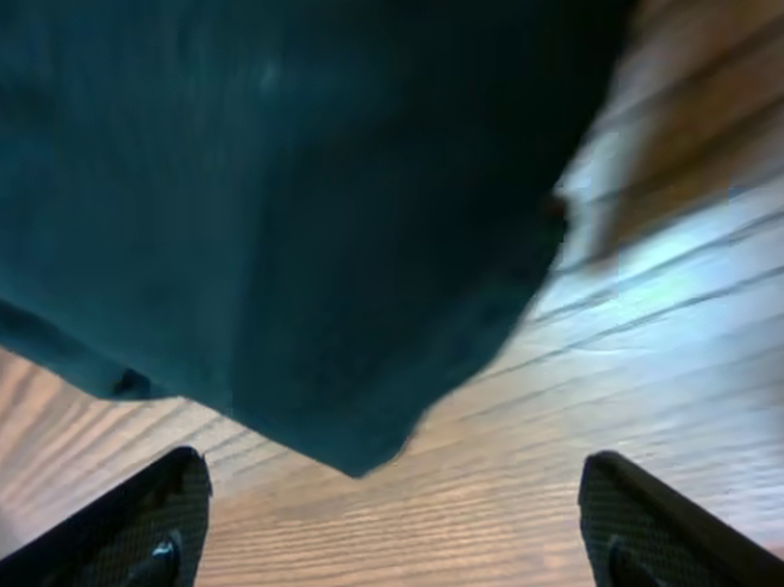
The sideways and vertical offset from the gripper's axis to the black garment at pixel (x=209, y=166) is 1.4 in left and 1.8 in up.
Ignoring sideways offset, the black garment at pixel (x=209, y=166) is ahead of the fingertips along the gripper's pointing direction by 1.5 in.
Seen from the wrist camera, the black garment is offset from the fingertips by 1.4 in left.
